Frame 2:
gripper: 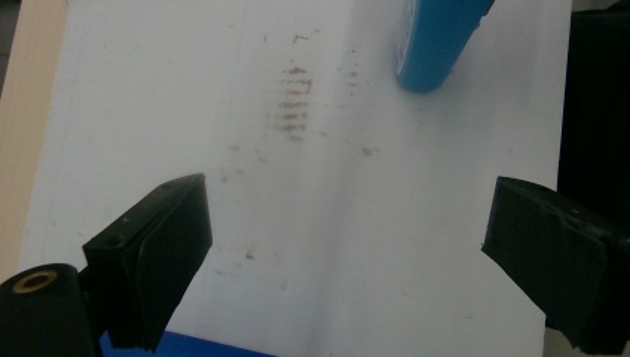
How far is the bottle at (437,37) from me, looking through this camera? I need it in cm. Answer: 20.5 centimetres
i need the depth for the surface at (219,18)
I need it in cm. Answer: 32.8 centimetres
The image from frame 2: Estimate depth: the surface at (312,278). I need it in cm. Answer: 29.1 centimetres
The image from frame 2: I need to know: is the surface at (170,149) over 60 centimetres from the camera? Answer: no
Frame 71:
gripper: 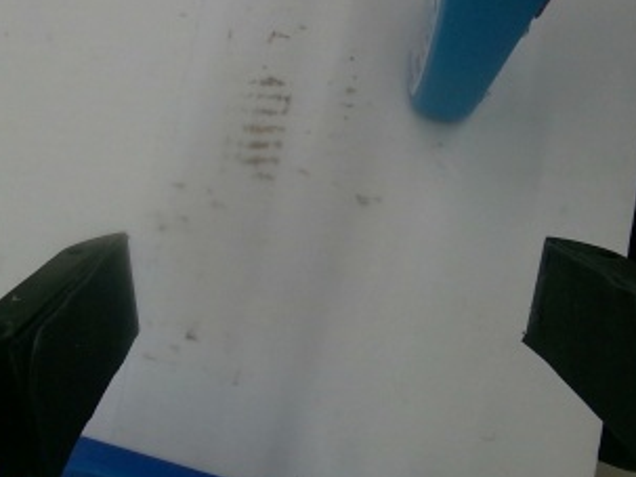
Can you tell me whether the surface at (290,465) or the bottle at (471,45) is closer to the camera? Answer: the bottle at (471,45)
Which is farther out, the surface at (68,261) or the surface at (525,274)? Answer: the surface at (525,274)
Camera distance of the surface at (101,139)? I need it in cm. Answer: 31.7 centimetres
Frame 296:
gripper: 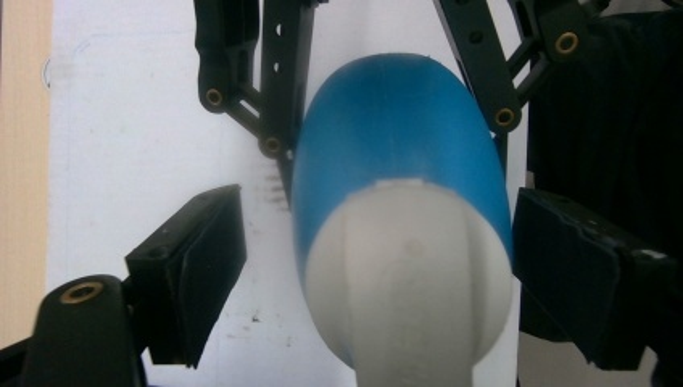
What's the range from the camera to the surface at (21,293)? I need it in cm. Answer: 40.0 centimetres
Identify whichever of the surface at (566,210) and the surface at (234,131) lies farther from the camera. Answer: the surface at (234,131)
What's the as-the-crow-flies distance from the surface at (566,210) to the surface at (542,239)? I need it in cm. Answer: 1.0 centimetres
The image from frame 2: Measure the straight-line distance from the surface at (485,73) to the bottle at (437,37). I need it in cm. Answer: 11.3 centimetres
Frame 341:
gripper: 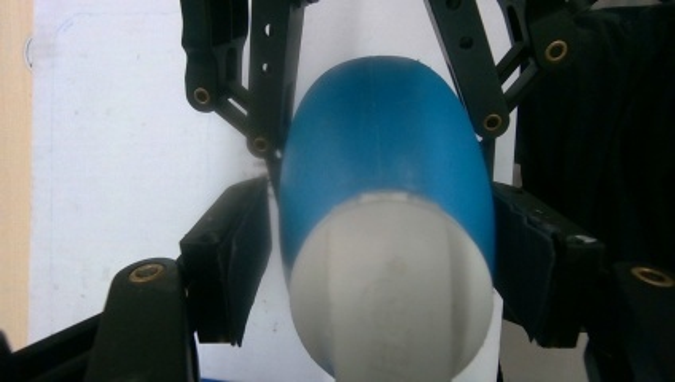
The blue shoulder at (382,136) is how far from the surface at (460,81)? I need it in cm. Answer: 3.9 centimetres
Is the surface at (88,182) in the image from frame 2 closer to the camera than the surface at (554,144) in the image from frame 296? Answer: yes
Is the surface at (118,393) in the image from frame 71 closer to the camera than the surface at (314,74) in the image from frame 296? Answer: yes
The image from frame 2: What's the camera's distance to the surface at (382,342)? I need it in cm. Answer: 27.8 centimetres
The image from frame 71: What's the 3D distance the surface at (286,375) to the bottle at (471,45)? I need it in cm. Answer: 21.4 centimetres
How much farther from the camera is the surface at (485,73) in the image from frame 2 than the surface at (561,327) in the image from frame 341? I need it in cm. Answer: 21.8 centimetres
